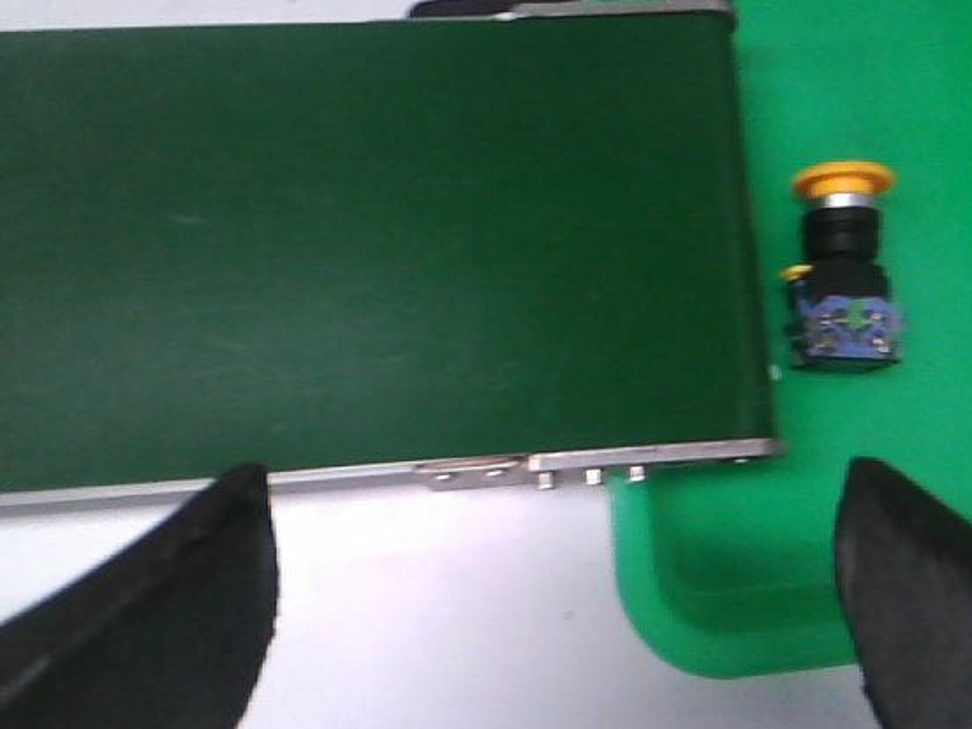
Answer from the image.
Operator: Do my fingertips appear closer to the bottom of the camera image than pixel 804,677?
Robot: No.
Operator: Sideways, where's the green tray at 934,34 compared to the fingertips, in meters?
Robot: 0.163m to the right.
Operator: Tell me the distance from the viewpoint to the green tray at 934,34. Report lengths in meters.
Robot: It's about 0.391m away.
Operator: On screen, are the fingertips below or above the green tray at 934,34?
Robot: The fingertips appear below the green tray at 934,34 in the picture.
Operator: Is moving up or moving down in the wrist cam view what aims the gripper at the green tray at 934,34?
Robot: Direction: up.
